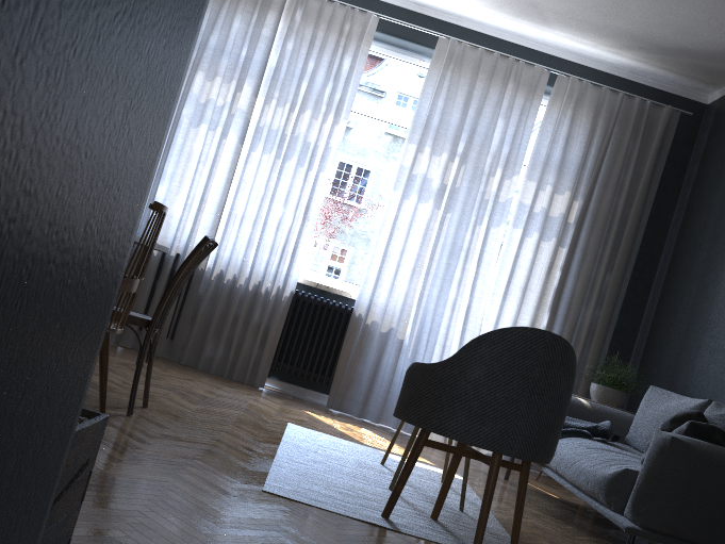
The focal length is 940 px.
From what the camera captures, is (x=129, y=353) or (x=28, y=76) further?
(x=129, y=353)

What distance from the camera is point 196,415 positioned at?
14.6 ft

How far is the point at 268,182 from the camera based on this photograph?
6.67 meters

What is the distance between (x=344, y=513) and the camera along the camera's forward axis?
10.6 feet

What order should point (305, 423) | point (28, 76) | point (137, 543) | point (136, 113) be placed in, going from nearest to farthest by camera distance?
point (28, 76) → point (136, 113) → point (137, 543) → point (305, 423)

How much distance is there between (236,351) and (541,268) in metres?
2.24

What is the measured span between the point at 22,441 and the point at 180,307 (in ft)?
18.7

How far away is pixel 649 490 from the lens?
3.49 metres

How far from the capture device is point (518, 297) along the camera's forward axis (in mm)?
6733

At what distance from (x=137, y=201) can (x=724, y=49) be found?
222 inches

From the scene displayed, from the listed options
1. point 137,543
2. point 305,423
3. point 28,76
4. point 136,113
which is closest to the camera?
point 28,76

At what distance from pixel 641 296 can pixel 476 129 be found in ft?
5.69

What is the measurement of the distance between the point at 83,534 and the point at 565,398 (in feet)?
6.04

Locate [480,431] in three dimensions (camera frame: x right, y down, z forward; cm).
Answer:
(41, 55, 324)

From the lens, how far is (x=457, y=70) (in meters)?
6.74

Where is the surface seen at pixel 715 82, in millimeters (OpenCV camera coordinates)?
(2489, -1333, 6682)

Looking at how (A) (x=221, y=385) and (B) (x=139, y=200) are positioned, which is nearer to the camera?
(B) (x=139, y=200)

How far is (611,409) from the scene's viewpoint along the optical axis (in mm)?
5589

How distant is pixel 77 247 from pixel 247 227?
5.67 m

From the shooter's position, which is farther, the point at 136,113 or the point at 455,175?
the point at 455,175

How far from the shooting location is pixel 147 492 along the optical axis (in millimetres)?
2710

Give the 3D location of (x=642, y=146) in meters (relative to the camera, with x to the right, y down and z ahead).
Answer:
(2.02, -0.90, 6.83)

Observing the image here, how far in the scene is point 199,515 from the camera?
2623 millimetres
